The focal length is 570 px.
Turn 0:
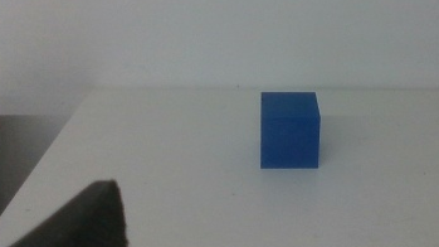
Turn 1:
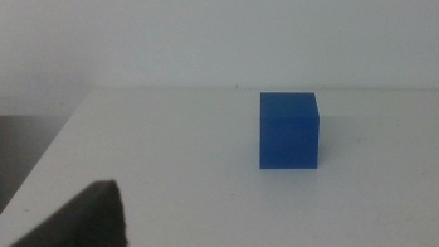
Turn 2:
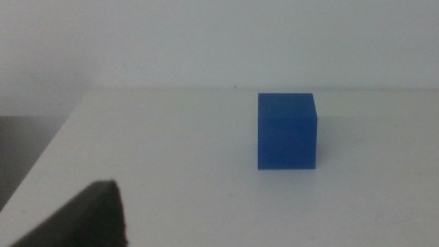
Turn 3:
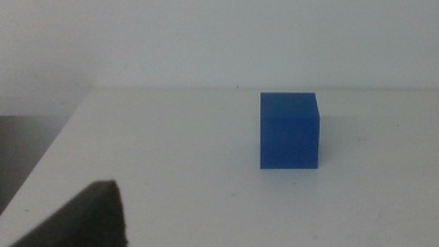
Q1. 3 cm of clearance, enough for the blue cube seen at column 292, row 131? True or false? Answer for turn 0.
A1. false

